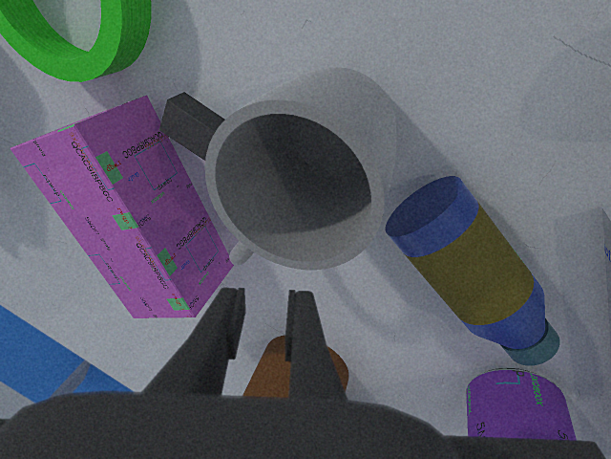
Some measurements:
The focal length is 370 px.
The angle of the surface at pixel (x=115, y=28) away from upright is 89°.
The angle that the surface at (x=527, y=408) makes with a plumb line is 0°.
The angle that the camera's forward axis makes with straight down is 38°.
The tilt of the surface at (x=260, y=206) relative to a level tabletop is 89°.
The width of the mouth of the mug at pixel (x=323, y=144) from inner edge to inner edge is 7cm.
